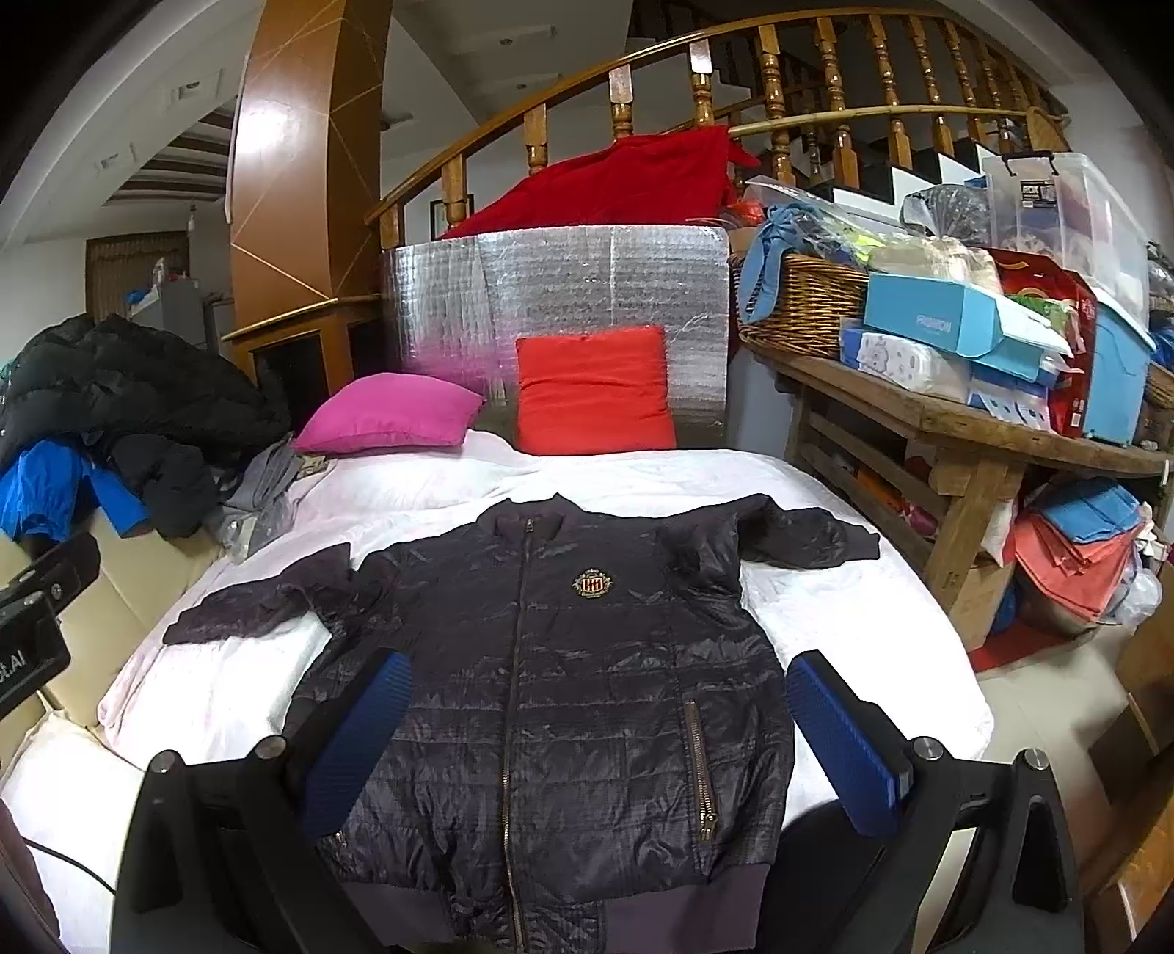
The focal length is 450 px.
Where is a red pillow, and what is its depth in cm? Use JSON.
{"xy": [595, 390], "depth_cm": 112.3}
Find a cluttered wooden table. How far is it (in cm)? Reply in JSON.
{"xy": [976, 441], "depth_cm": 48.4}
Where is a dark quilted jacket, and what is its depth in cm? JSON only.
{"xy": [558, 683], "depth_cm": 42.4}
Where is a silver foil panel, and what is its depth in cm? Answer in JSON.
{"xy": [558, 294], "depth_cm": 115.0}
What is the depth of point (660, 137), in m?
0.938
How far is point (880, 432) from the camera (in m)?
0.982
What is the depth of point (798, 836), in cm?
27.7
